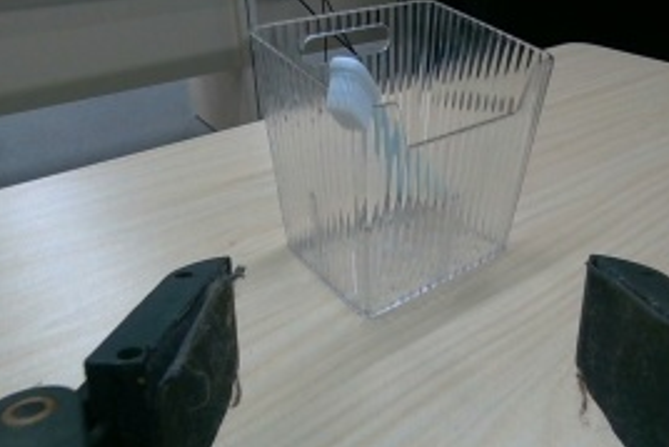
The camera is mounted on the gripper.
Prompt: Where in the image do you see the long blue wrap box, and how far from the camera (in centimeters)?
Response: not in this picture

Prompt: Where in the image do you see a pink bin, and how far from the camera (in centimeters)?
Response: not in frame

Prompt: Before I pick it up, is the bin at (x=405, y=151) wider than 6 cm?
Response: yep

